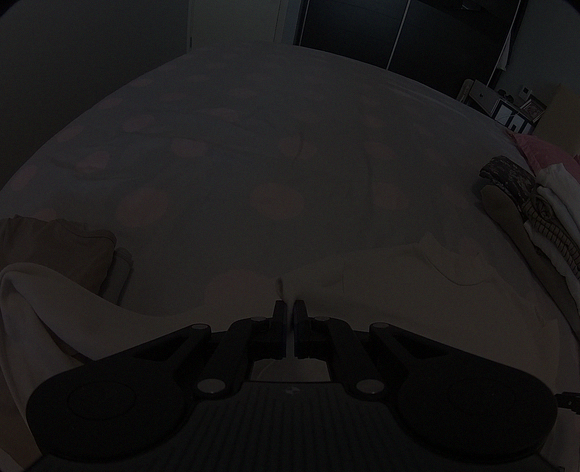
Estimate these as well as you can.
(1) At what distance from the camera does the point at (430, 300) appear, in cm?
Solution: about 30.3 cm
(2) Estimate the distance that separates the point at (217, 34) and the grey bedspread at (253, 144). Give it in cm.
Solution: about 228.3 cm
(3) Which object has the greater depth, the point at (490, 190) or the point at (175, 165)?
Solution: the point at (490, 190)
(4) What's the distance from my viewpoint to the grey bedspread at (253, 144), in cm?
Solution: about 44.7 cm
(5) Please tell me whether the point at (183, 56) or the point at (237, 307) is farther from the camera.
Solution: the point at (183, 56)
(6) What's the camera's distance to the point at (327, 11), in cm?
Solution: about 162.5 cm
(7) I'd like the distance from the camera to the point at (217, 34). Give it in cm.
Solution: about 184.6 cm
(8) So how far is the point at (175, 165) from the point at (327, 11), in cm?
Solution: about 222.1 cm
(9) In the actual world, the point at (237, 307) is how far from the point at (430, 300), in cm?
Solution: about 23.2 cm
